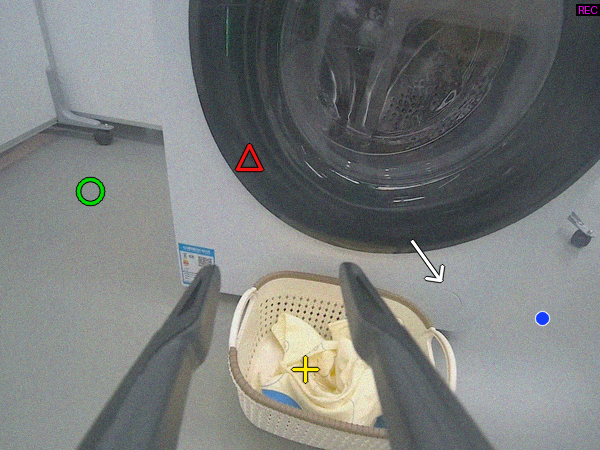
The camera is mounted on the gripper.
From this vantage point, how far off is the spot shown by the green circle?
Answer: 77 cm
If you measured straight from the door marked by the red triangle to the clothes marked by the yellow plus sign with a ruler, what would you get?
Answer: 30 cm
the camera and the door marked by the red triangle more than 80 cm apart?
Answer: no
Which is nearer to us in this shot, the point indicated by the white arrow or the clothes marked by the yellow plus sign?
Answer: the clothes marked by the yellow plus sign
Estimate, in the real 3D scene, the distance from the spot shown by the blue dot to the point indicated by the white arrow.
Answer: 37 cm
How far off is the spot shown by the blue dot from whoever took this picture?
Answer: 71 cm
